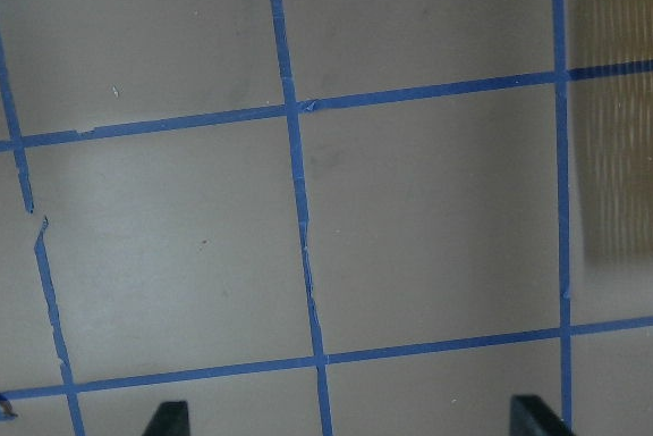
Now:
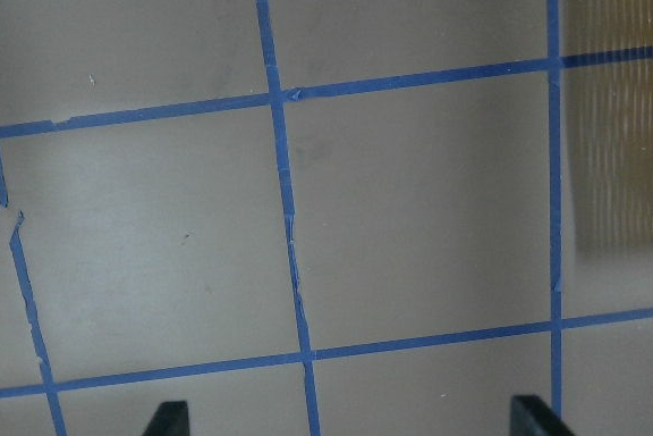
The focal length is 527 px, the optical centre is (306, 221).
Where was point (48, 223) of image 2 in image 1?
[71, 228]
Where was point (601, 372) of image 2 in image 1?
[610, 379]
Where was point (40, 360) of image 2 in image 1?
[61, 361]
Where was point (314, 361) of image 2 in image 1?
[327, 365]
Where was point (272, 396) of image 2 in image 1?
[285, 400]
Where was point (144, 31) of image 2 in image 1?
[166, 45]
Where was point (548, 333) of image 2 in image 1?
[557, 339]
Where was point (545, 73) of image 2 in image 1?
[552, 85]
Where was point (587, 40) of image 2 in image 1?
[593, 53]
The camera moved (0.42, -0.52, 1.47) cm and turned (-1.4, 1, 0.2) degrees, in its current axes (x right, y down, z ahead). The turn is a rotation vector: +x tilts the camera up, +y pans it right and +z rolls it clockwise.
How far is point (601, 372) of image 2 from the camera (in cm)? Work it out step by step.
In image 1: (610, 379)
Lens distortion: small
Without the rotation = (610, 379) rotated by (1.4, -1, -0.2) degrees = (596, 363)
Shift in y = 363 - 372 = -9 px, too small to triangulate
Depth: about 51.3 cm
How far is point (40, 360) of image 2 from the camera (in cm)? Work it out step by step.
In image 1: (61, 361)
Lens distortion: small
Without the rotation = (61, 361) rotated by (1.4, -1, -0.2) degrees = (52, 349)
Shift in x = 52 - 40 = 12 px
Pixels from centre = 52 - 306 = -254 px
Depth = (focal length * move right - pixels from centre * move ahead) / shift = (527 * 0.42 - (-254) * 1.47) / 12 = (221.34 - (-373.38)) / 12 = 594.72 / 12 = 49.6 cm
